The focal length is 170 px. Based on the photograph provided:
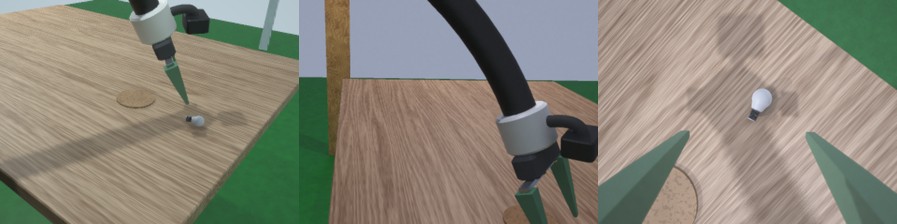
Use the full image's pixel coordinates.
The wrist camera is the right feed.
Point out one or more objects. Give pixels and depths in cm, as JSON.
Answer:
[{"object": "coaster", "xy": [674, 201], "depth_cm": 18.8}, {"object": "bulb", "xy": [760, 103], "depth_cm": 17.1}]

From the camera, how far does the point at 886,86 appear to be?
17.4cm

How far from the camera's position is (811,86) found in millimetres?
184

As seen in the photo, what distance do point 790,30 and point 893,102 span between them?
13.1cm

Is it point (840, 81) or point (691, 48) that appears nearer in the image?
point (840, 81)

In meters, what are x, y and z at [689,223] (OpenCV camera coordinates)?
(-0.064, 0.121, 0.184)

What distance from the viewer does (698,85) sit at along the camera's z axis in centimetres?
20.2

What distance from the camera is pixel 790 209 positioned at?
0.175 meters

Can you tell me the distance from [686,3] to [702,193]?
23.1cm

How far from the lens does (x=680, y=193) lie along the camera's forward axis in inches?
7.41

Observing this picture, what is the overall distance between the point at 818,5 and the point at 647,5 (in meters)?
1.162

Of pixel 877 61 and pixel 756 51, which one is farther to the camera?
pixel 877 61

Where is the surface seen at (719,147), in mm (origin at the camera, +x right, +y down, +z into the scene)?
(-32, 40, 191)

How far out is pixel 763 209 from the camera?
0.587ft

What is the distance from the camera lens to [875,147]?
170mm

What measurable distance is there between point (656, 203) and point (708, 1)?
0.248 meters

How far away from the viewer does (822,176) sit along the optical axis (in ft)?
0.572

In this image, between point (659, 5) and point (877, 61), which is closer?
point (659, 5)
